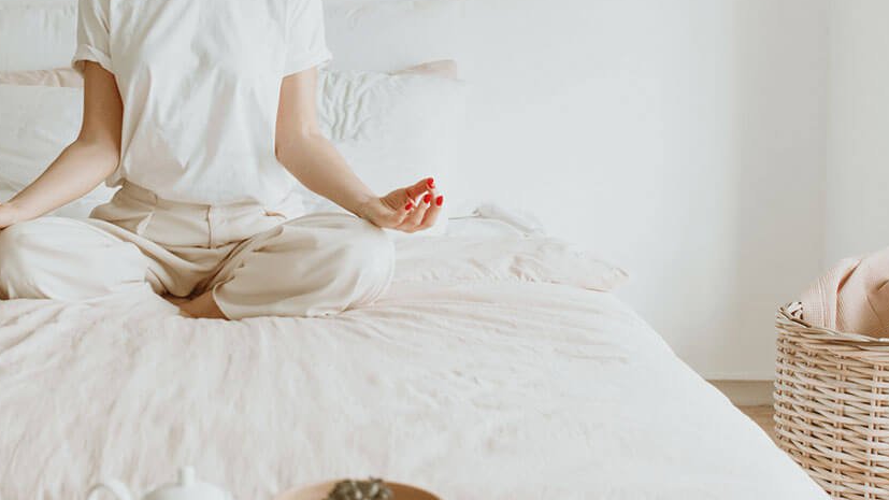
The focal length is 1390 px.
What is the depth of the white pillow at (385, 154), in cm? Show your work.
Opposite edges: (318, 119), (464, 119)
Actual size ~ 28.9 cm
Size in the image = 464 - 318 = 146 px
Distance from the camera = focal length * actual size / size in the image = 1390 * 28.9 / 146 = 275.1 cm
